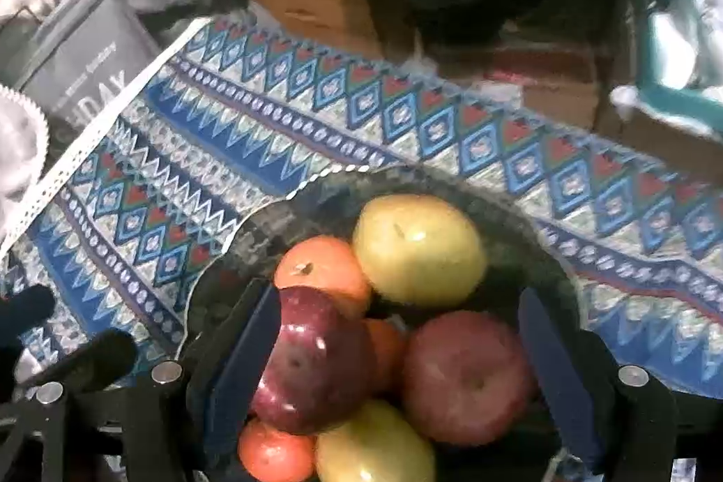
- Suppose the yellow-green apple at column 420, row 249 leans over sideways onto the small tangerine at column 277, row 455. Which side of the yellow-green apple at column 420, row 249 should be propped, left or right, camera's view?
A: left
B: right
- A
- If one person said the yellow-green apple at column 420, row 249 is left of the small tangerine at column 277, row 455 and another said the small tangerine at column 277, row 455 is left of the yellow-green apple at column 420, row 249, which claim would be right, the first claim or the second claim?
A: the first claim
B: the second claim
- B
